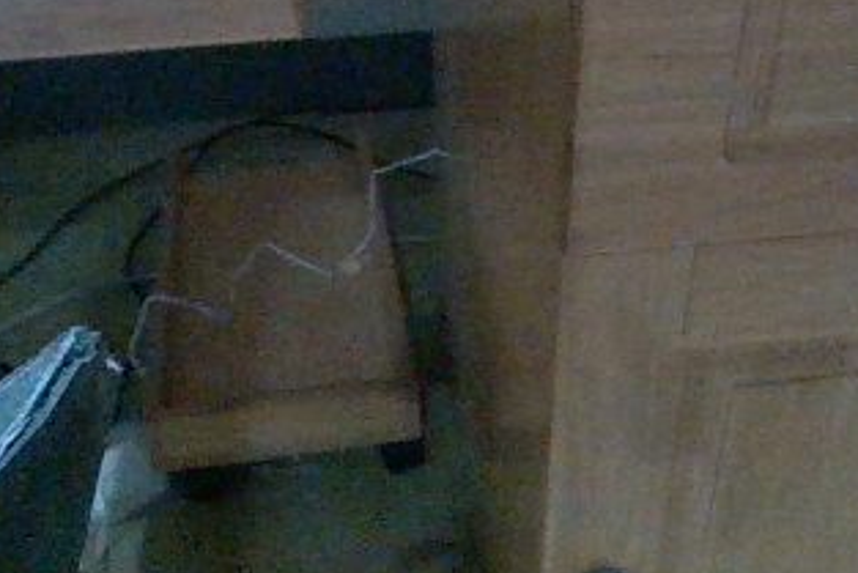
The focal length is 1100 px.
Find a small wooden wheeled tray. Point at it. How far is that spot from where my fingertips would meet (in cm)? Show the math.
Where the fingertips would meet: at (538, 373), depth: about 10.0 cm
Small wooden wheeled tray: at (297, 363), depth: about 96.1 cm
Forward = object depth - fingertip depth = 96.1 - 10.0 = 86.1 cm
Right of the fingertips: about -14.5 cm
Down from the fingertips: about 18.4 cm
Distance = sqrt(forward^2 + right^2 + down^2) = sqrt(86.1^2 + (-14.5)^2 + 18.4^2) = 89.2 cm
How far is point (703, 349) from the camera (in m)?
0.506
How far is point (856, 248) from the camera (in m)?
0.480
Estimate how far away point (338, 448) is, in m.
0.941
